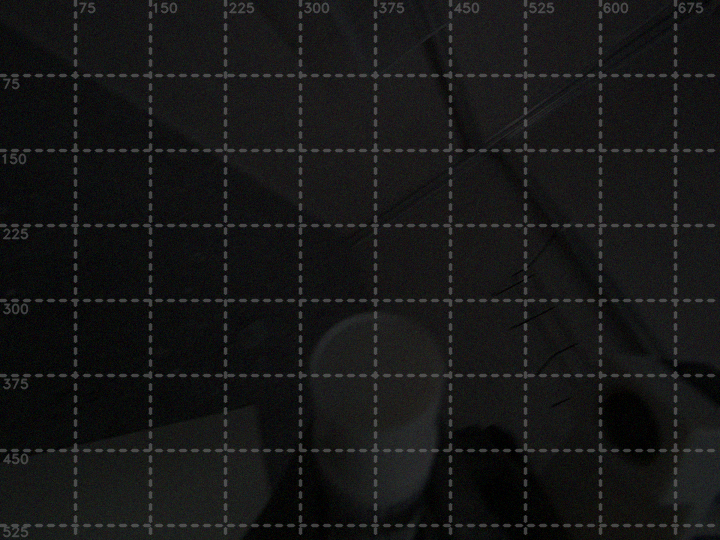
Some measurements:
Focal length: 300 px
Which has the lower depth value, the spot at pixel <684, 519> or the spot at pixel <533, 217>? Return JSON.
{"estimate": "spot at pixel <684, 519>"}
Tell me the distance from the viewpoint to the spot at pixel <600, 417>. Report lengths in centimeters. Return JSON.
{"estimate_cm": 10.9}
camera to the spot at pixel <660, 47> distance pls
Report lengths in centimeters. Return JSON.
{"estimate_cm": 61.9}
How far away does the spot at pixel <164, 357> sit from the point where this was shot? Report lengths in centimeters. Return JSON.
{"estimate_cm": 30.9}
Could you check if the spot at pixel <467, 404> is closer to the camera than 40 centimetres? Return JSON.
{"estimate": false}
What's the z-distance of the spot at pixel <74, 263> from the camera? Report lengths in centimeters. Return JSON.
{"estimate_cm": 28.3}
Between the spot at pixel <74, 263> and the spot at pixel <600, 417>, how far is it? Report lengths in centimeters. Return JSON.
{"estimate_cm": 38.8}
